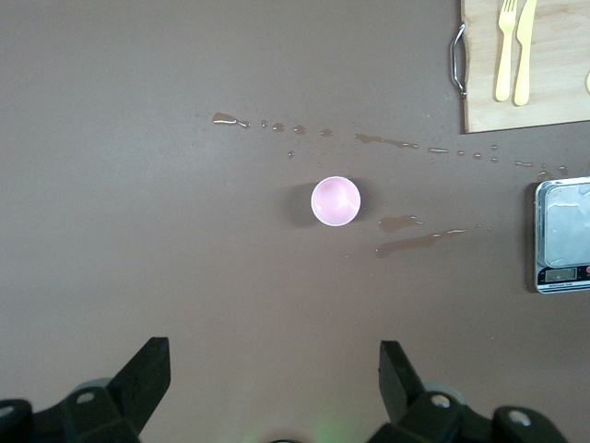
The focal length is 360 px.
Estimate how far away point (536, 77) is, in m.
0.583
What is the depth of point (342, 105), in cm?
61.0
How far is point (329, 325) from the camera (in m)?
0.677
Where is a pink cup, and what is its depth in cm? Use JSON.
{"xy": [335, 196], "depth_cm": 59.9}
